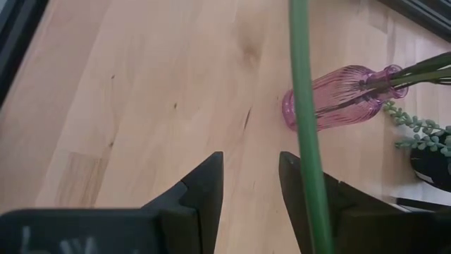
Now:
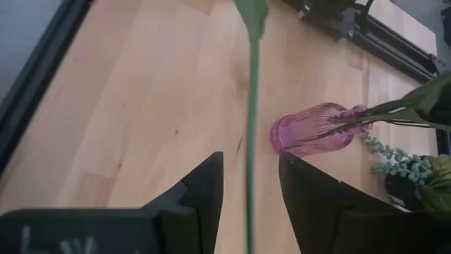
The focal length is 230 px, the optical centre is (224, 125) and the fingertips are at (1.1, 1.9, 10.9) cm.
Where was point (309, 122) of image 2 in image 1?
[328, 89]
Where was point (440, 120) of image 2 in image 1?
out of view
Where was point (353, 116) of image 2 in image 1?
[385, 79]
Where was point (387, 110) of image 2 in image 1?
[435, 66]
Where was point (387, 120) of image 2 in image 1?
[432, 80]
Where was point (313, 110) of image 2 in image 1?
[334, 75]
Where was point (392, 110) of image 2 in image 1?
[442, 66]
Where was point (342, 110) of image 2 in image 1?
[370, 73]
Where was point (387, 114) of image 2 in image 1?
[431, 72]
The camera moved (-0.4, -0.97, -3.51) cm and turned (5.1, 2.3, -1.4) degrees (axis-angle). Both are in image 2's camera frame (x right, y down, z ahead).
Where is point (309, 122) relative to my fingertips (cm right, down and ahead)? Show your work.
Same point in image 1: (328, 89)
Lens distortion: small
Without the rotation = (328, 89) rotated by (-5.1, -2.3, 1.4) degrees = (317, 113)
Shift in y = 113 - 122 = -9 px, too small to triangulate
Estimated depth: about 27.8 cm
Right of the camera = (x - centre x) * depth / focal length = (309 - 224) * 27.8 / 230 = 10.3 cm
Down from the camera = (y - centre y) * depth / focal length = (122 - 125) * 27.8 / 230 = -0.4 cm
From the fingertips = (right, down, depth) - fingertips = (10.3, -0.4, 27.8) - (1.1, 1.9, 10.9) = (9.2, -2.3, 16.9) cm
If I closed now, would that point be between the fingertips? no
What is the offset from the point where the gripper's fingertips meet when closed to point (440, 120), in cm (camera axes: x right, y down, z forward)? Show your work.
Same point in image 1: out of view, so can't triangulate
Estimated depth: about 17.7 cm
Right of the camera: about 16.8 cm
Down from the camera: about -0.4 cm
From the fingertips = (right, down, depth) - fingertips = (16.8, -0.4, 17.7) - (1.1, 1.9, 10.9) = (15.7, -2.3, 6.8) cm
If I closed now, would that point be between the fingertips? no
